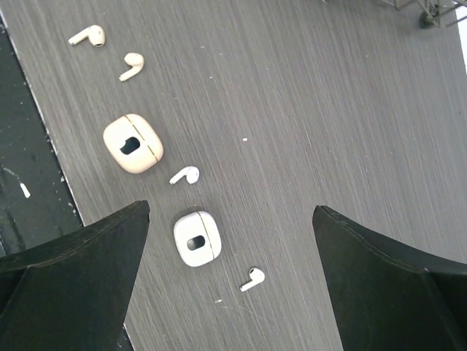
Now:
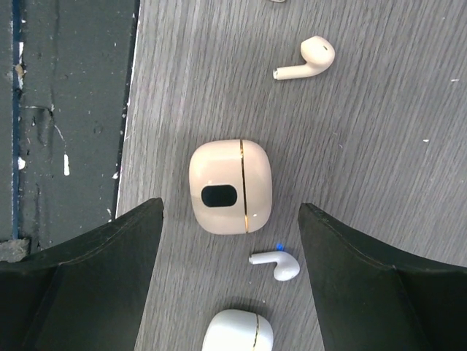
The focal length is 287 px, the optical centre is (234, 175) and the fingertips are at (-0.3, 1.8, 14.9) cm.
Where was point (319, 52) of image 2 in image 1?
[135, 59]
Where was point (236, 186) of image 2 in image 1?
[136, 136]
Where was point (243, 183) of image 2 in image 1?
[139, 133]
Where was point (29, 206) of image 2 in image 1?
[9, 235]
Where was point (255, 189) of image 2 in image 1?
[147, 133]
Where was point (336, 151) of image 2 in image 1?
[175, 101]
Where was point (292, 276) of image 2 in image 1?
[198, 176]
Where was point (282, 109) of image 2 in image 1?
[135, 94]
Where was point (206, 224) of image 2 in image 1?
[132, 166]
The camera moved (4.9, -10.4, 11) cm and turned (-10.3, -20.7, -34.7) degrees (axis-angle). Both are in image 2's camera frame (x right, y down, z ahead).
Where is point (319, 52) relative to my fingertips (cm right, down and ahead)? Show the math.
Same point in image 1: (135, 59)
Lens distortion: small
With the camera's turn undone = (135, 59) rotated by (10.3, 20.7, 34.7) degrees = (338, -11)
Shift in y = -11 − 52 = -63 px
Pixels from centre = -11 − 175 = -186 px
Depth = (focal length × move down − pixels from centre × move ahead) / shift = (287 × (-10.4) − (-186) × 11) / (-63) = (-2984.8 − (-2046)) / (-63) = -938.8 / (-63) = 14.9 cm
Right of the camera = (x − centre x) × depth / focal length = (319 − 234) × 14.9 / 287 = 4.4 cm
Down from the camera = (y − centre y) × depth / focal length = (52 − 175) × 14.9 / 287 = -6.4 cm
Offset = (right, down, depth) − fingertips = (4.4, -6.4, 14.9) − (-0.3, 1.8, 14.9) = (4.7, -8.2, 0.0) cm
Between the fingers? no
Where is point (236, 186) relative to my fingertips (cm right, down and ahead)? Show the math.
Same point in image 1: (136, 136)
Lens distortion: small
With the camera's turn undone = (136, 136) rotated by (10.3, 20.7, 34.7) degrees = (291, 67)
Shift in y = 67 − 186 = -119 px
Pixels from centre = 67 − 175 = -108 px
Depth = (focal length × move down − pixels from centre × move ahead) / shift = (287 × (-10.4) − (-108) × 11) / (-119) = (-2984.8 − (-1188)) / (-119) = -1796.8 / (-119) = 15.1 cm
Right of the camera = (x − centre x) × depth / focal length = (236 − 234) × 15.1 / 287 = 0.1 cm
Down from the camera = (y − centre y) × depth / focal length = (186 − 175) × 15.1 / 287 = 0.6 cm
Offset = (right, down, depth) − fingertips = (0.1, 0.6, 15.1) − (-0.3, 1.8, 14.9) = (0.4, -1.2, 0.2) cm
Between the fingers? maybe
